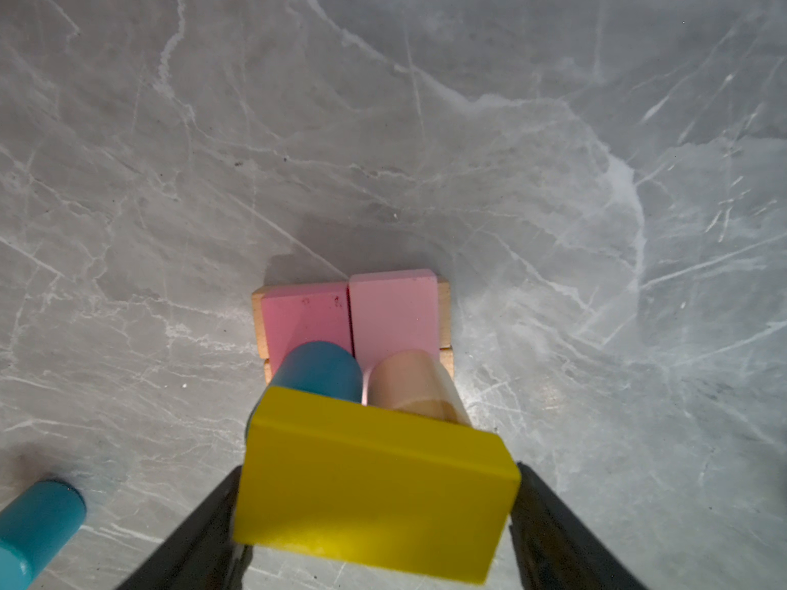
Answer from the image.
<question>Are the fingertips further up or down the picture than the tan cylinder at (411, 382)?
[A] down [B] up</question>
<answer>[A] down</answer>
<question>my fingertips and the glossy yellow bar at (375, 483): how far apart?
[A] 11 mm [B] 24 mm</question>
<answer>[B] 24 mm</answer>
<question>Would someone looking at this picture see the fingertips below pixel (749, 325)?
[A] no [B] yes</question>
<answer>[B] yes</answer>
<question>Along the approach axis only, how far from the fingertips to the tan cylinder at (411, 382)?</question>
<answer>13 mm</answer>
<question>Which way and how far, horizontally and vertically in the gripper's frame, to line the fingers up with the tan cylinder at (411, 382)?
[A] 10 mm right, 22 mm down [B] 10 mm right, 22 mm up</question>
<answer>[B] 10 mm right, 22 mm up</answer>
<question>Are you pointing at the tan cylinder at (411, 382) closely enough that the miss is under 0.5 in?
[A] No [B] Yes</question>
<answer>[A] No</answer>
